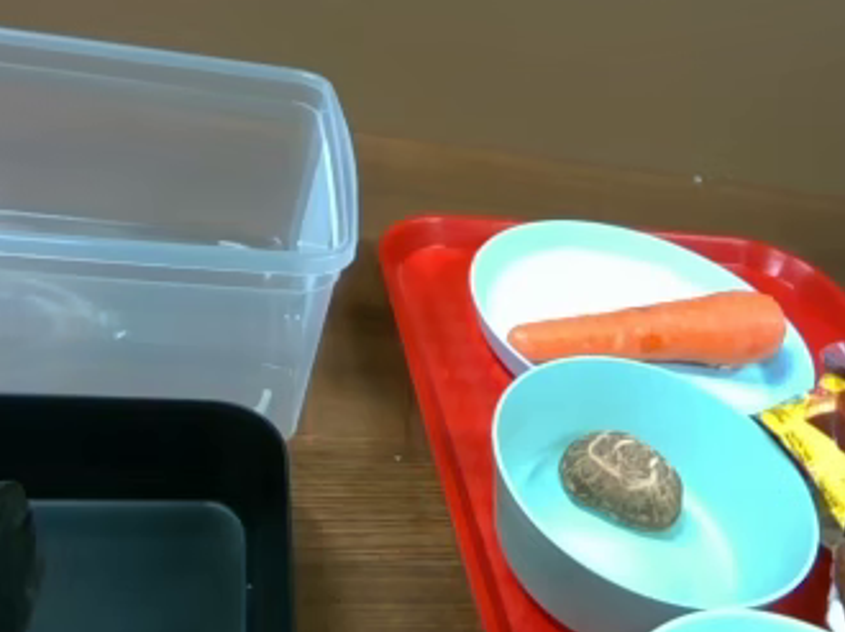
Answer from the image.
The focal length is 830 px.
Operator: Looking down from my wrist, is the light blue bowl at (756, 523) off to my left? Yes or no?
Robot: no
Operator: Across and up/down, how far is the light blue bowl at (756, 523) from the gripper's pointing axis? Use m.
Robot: To line the gripper up with the light blue bowl at (756, 523) in its own frame, it should move 0.118 m to the right and 0.165 m down.
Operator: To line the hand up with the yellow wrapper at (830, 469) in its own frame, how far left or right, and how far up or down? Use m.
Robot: To center the yellow wrapper at (830, 469) on the tool axis, the gripper moves 0.140 m to the right and 0.137 m down.
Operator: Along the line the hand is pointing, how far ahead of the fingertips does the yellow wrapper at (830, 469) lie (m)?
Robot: The approach depth from the fingertips to the yellow wrapper at (830, 469) is about 0.161 m.
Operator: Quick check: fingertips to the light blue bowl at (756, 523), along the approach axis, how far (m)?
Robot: The approach depth from the fingertips to the light blue bowl at (756, 523) is about 0.163 m.
